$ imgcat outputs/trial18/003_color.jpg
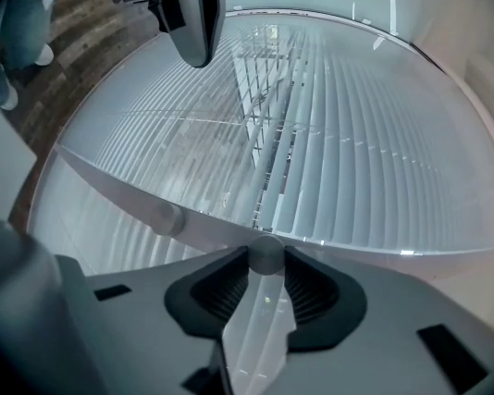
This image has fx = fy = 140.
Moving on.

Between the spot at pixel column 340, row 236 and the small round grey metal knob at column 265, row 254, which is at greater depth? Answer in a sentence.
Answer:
That would be the spot at pixel column 340, row 236.
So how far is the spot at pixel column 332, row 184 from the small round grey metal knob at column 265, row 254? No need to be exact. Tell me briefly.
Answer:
Approximately 119 millimetres.
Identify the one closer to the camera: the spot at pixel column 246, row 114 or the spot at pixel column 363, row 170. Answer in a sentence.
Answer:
The spot at pixel column 363, row 170 is nearer.
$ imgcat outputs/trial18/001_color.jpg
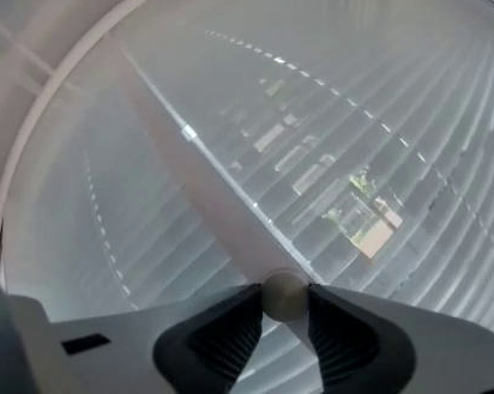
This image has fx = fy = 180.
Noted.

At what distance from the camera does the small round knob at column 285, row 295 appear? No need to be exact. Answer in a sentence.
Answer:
That's 103 millimetres.
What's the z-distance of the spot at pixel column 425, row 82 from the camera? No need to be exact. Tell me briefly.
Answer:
135 millimetres.
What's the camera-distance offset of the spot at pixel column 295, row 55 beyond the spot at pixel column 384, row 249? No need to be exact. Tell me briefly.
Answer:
About 81 millimetres further away.
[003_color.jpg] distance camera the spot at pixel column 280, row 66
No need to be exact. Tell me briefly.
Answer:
247 millimetres, roughly.
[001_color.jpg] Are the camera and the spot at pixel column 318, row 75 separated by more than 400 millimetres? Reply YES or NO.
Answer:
NO
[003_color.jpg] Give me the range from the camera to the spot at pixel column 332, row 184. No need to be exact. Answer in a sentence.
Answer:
That's 156 millimetres.
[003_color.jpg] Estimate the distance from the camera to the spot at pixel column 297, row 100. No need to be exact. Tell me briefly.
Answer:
Maybe 203 millimetres.
